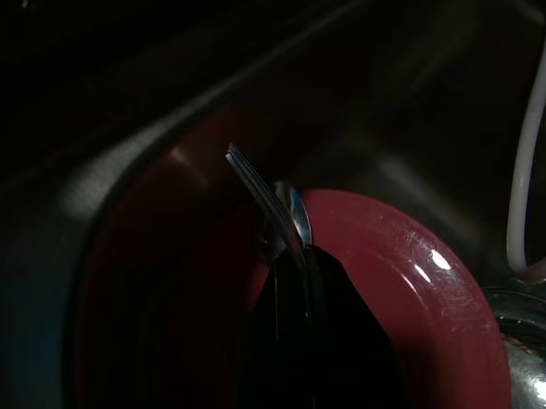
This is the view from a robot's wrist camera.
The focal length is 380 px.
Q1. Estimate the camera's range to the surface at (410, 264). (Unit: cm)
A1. 26.3 cm, roughly.

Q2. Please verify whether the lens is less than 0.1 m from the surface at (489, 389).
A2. no

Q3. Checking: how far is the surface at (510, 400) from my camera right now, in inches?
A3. I'd estimate 8.5 in.

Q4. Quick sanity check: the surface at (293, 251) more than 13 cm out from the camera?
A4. no

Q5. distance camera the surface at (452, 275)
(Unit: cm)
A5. The surface at (452, 275) sits about 25.4 cm away.

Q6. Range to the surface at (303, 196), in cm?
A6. The camera is 27.3 cm from the surface at (303, 196).

